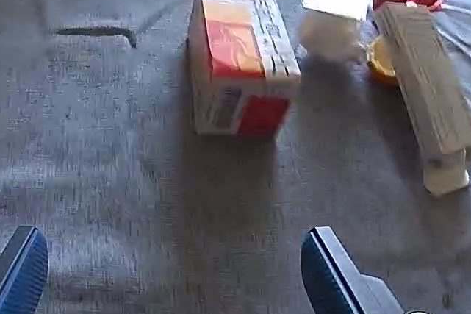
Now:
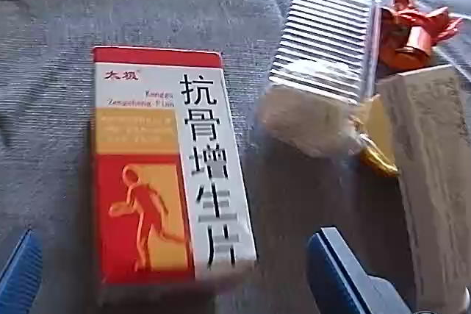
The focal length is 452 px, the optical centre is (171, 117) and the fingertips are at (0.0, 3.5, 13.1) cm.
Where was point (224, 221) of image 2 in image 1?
[281, 57]
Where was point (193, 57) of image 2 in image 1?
out of view
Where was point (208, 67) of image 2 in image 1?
out of view
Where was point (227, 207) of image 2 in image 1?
[282, 51]
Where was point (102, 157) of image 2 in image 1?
[206, 20]
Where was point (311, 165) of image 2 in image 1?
[335, 75]
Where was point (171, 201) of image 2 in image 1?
[249, 44]
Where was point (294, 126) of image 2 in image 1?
[322, 41]
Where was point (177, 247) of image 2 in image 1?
[254, 61]
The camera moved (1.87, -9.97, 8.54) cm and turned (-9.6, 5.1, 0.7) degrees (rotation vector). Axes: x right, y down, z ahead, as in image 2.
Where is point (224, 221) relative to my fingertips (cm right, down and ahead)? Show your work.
In image 1: (281, 57)
Lens distortion: small
Corrected for the turn = (281, 57) rotated by (9.6, -5.1, -0.7) degrees = (241, -22)
Disparity in y = -22 - 221 = -243 px
Pixels from centre = -22 - 117 = -139 px
Depth = (focal length × move down - pixels from centre × move ahead) / disparity = (452 × (-9.97) - (-139) × 8.54) / (-243) = (-4506.44 - (-1187.06)) / (-243) = -3319.38 / (-243) = 13.7 cm
Right of the camera = (x - centre x) × depth / focal length = (224 - 171) × 13.7 / 452 = 1.6 cm
Down from the camera = (y - centre y) × depth / focal length = (221 - 117) × 13.7 / 452 = 3.2 cm
From the fingertips = (right, down, depth) - fingertips = (1.6, 3.2, 13.7) - (0.0, 3.5, 13.1) = (1.6, -0.3, 0.6) cm
If I closed now, would that point be between the fingertips? maybe
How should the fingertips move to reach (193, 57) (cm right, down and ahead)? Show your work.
In image 1: out of view, so can't triangulate
Depth ≈ 16.2 cm
Right of the camera = (x - centre x) × depth / focal length = (193 - 171) × 16.2 / 452 = 0.8 cm
Down from the camera = (y - centre y) × depth / focal length = (57 - 117) × 16.2 / 452 = -2.2 cm
From the fingertips = (right, down, depth) - fingertips = (0.8, -2.2, 16.2) - (0.0, 3.5, 13.1) = (0.8, -5.7, 3.1) cm
If I closed now, would that point be between the fingertips? no
